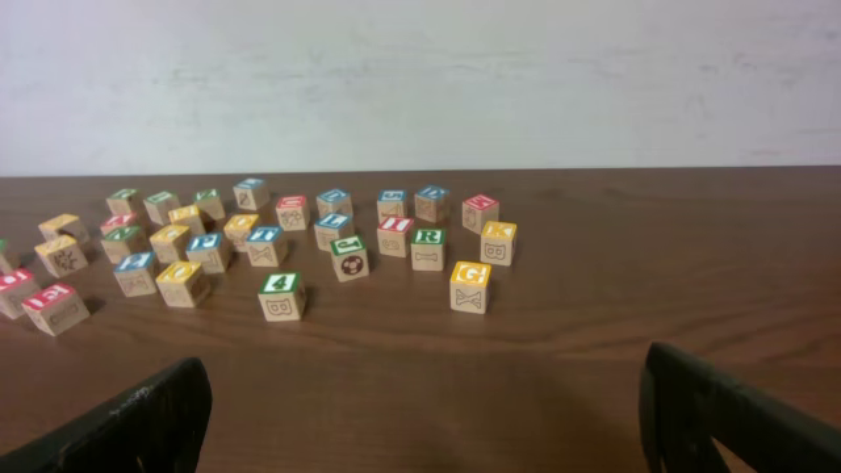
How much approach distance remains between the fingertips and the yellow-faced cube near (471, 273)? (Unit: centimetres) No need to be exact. 24 centimetres
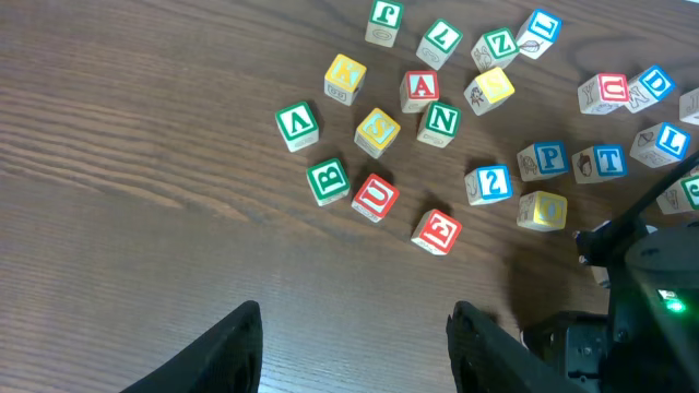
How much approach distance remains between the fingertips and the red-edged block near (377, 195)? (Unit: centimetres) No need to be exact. 21 centimetres
